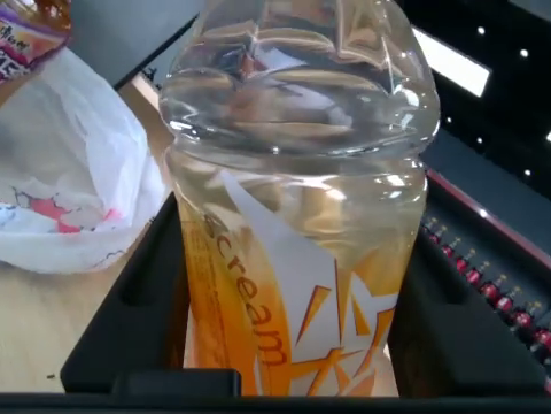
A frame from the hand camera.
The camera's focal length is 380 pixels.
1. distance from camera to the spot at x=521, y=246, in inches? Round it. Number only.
62
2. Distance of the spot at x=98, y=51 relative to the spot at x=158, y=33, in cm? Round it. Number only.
11
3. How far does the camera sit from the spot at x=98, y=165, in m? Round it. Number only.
0.44
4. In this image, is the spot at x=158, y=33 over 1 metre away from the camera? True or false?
false
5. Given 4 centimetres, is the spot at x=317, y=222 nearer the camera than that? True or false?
false
